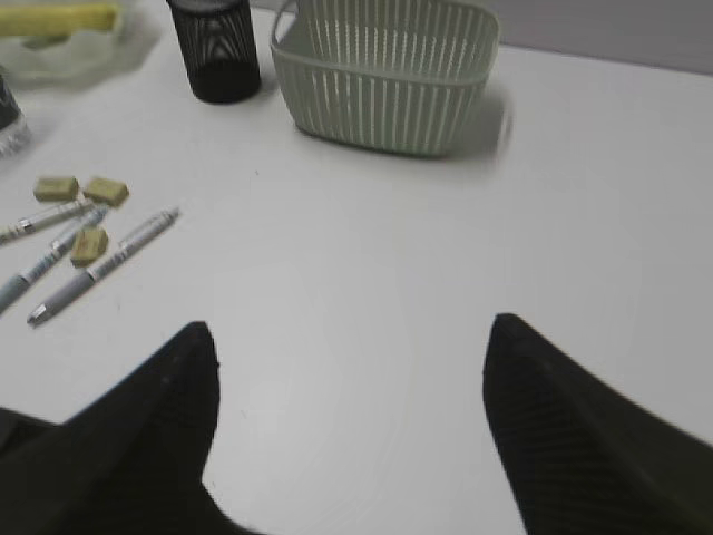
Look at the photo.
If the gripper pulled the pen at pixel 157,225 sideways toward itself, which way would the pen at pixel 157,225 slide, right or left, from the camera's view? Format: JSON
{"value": "right"}

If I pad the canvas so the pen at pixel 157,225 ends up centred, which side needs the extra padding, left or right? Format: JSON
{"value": "left"}

